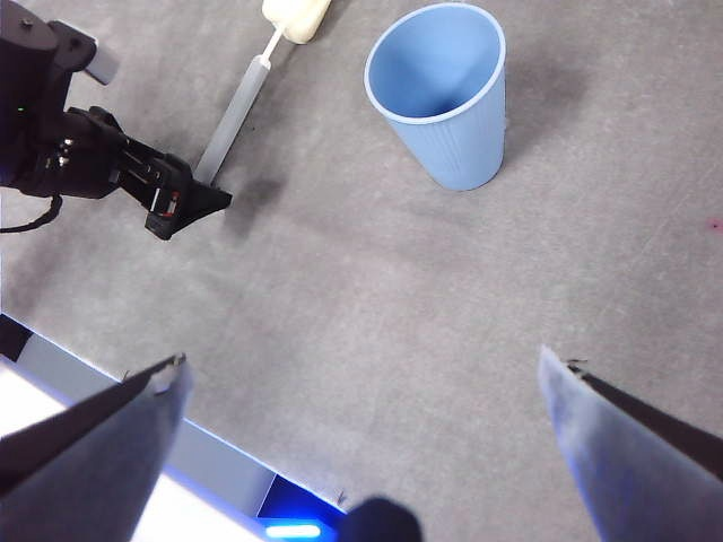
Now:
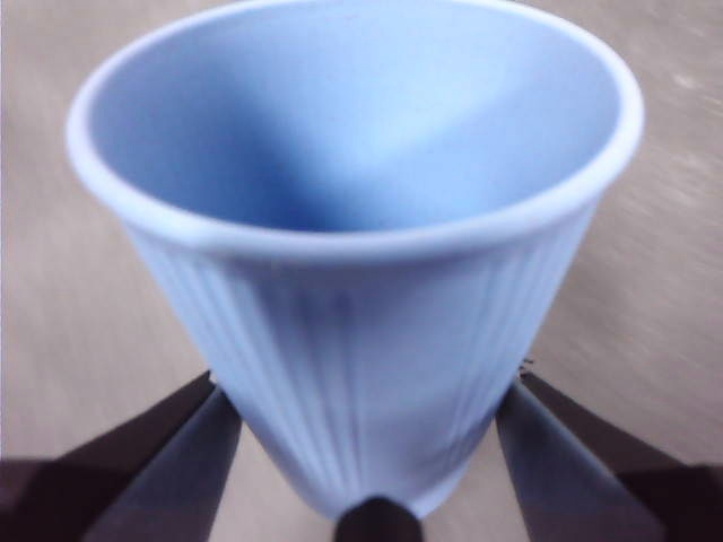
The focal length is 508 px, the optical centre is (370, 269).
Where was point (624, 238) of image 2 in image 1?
[618, 46]
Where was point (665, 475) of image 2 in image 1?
on the gripper
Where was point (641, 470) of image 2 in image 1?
on the gripper
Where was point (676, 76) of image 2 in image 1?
out of view
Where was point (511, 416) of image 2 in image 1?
on the gripper
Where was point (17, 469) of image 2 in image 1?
on the gripper
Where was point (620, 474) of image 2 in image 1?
on the gripper
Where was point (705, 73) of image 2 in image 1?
out of view
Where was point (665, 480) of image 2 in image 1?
on the gripper
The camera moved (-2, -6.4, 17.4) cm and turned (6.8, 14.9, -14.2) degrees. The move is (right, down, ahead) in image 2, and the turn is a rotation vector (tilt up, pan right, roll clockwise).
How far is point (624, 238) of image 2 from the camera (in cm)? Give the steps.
Same point in image 1: (618, 46)
Lens distortion: small
Corrected for the turn = (618, 46) rotated by (-6.8, -14.9, 14.2) degrees = (498, 174)
Shift in x = 498 − 624 = -126 px
Pixels from centre = 498 − 370 = 128 px
Depth = (focal length × move right − pixels from centre × move ahead) ÷ shift = (508 × (-2) − 128 × 17.4) ÷ (-126) = (-1016 − 2227.2) ÷ (-126) = -3243.2 ÷ (-126) = 25.7 cm
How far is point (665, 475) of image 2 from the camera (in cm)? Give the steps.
Same point in image 1: it moves with the camera, so can't triangulate
Depth by eye ≈ 7.4 cm
